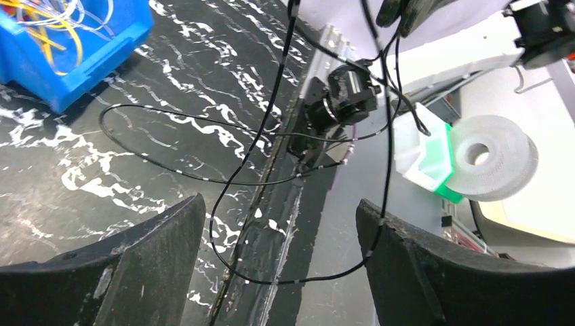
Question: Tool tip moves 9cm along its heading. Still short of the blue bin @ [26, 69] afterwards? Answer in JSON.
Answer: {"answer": true}

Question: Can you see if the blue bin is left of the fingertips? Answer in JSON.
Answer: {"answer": true}

